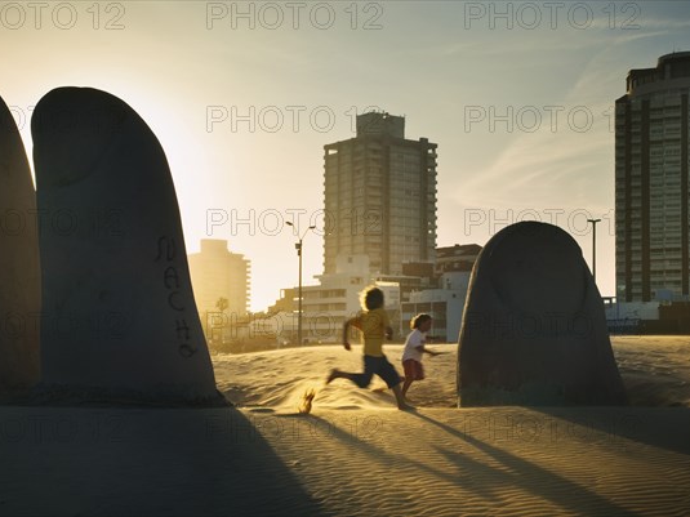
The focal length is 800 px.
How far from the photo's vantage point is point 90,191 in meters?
11.5

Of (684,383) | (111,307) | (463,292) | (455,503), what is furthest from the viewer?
(463,292)

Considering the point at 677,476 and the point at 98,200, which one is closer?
the point at 677,476

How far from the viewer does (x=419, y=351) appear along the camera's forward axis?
12.9 metres

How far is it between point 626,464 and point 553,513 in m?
2.05

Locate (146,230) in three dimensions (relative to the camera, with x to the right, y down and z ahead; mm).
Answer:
(-2882, -411, 11590)

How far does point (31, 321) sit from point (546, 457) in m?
9.00

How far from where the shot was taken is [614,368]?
532 inches

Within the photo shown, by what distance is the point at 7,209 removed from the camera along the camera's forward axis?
43.1ft

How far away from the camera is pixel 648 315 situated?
7016 cm

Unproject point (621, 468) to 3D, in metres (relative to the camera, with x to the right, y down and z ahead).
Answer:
(2.62, 2.00, 7.65)

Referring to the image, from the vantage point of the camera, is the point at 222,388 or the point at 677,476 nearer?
the point at 677,476

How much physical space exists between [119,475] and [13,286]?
7.22 meters

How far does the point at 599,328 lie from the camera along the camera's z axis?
1339cm

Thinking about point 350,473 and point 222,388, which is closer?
point 350,473

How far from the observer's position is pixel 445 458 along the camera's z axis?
26.0ft

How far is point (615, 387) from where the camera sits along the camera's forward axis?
43.6ft

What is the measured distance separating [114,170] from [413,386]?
8131mm

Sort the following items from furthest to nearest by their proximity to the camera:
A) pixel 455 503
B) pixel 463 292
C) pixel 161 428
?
pixel 463 292
pixel 161 428
pixel 455 503

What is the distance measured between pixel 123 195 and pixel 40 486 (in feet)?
19.0

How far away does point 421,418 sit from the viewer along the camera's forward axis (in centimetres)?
1028

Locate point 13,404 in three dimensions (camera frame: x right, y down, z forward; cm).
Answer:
(-458, 201, 1100)

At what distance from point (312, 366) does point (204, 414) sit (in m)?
9.48
